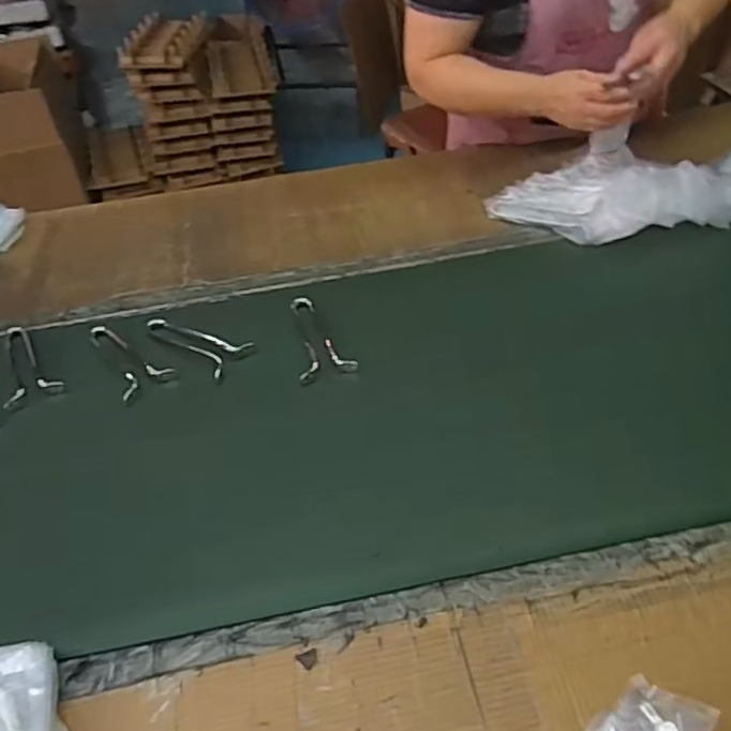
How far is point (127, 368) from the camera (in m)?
0.904
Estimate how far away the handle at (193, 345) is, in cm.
90.7
